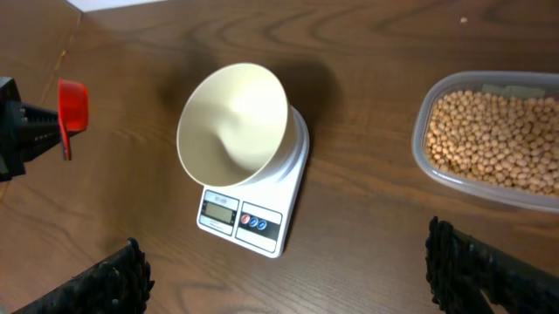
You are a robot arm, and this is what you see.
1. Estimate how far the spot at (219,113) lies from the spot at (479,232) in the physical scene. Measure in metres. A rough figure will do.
0.36 metres
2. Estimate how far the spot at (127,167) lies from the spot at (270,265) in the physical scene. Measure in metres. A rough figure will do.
0.38 metres
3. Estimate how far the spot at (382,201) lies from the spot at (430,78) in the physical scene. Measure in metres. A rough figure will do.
0.17 metres
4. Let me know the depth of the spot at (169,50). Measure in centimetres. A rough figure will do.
62 centimetres
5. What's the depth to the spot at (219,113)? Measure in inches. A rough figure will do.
17 inches
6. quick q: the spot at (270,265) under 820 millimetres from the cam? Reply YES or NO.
YES
